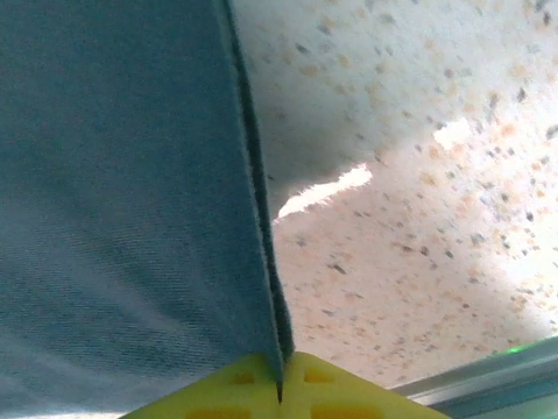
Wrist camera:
**What is the distance between the camera and the hem at [249, 193]?
a. 31.7 cm
b. 13.0 cm
c. 20.3 cm
d. 8.3 cm**
b. 13.0 cm

**What distance separates the spot at [297, 165] from the camera?
a. 6.7 cm
b. 12.7 cm**
b. 12.7 cm

**How far does the spot at [141, 320] lie from the point of view of this shot?
a. 15.1 cm
b. 7.4 cm
c. 10.5 cm
d. 21.7 cm**
a. 15.1 cm

**Report the depth value at the spot at [6, 410].
a. 17.8 cm
b. 146.6 cm
c. 72.6 cm
d. 36.0 cm**
a. 17.8 cm

